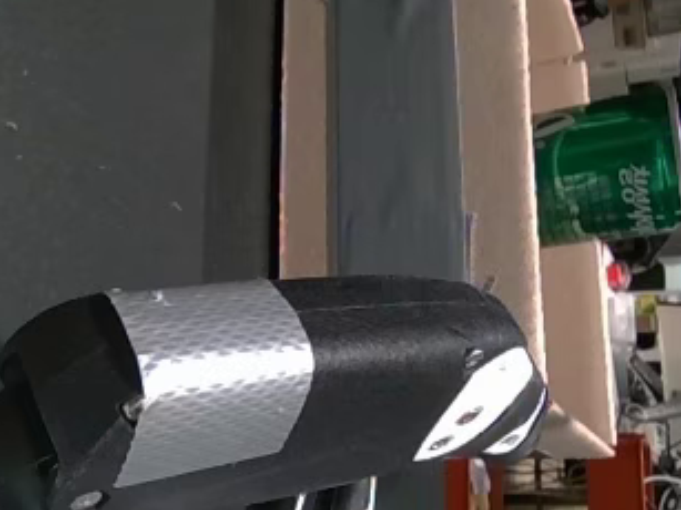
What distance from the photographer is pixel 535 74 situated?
0.50 m

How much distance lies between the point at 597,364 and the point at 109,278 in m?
0.29

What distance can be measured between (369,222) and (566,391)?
18.4 cm

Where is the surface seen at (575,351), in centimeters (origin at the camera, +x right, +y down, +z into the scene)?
(11.3, 4.8, 44.7)

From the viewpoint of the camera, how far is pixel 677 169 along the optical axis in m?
0.32

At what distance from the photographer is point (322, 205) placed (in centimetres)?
31.6

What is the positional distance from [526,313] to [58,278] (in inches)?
5.80

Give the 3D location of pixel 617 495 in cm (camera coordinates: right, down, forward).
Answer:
(45.3, 40.0, 150.1)

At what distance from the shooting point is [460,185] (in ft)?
0.98

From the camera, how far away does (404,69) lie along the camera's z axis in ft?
1.04

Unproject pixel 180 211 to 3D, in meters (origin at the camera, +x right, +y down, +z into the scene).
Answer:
(-0.048, -0.013, 0.258)

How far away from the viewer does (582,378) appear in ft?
1.45

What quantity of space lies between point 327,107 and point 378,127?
0.90 inches

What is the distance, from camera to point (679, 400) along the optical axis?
2211mm

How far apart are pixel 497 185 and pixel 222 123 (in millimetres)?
92

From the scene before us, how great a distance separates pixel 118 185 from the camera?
22.8 centimetres

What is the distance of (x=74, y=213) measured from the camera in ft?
0.68
